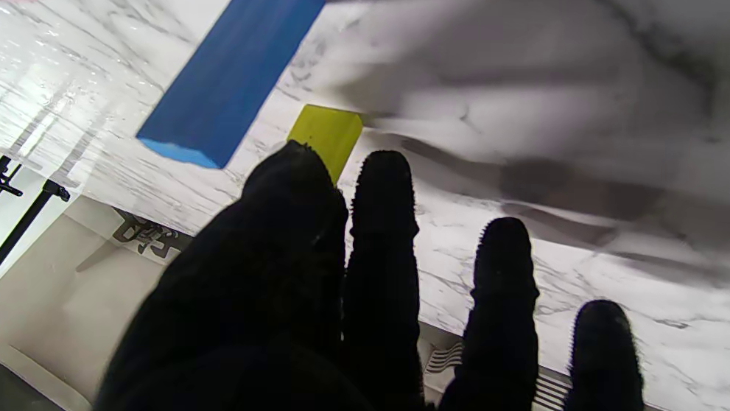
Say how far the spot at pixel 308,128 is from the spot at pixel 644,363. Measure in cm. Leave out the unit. 26.5
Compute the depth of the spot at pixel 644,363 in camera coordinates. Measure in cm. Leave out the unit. 25.1
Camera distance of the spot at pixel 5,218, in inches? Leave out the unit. 121.1
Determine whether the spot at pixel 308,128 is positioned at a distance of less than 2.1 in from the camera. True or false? False.
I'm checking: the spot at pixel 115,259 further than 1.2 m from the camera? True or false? False.
